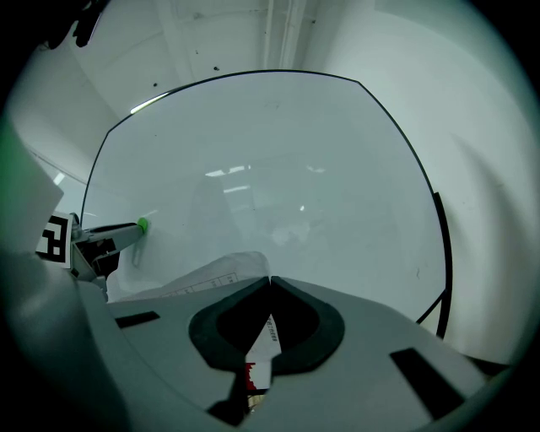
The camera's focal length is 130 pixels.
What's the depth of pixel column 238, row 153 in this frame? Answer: 22.6 cm from the camera.
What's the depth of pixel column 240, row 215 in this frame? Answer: 20.0 cm from the camera.
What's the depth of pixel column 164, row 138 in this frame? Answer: 23.8 cm from the camera.
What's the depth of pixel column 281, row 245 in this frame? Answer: 19.1 cm from the camera.
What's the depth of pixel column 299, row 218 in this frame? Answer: 20.1 cm from the camera.
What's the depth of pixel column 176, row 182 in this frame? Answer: 21.1 cm from the camera.
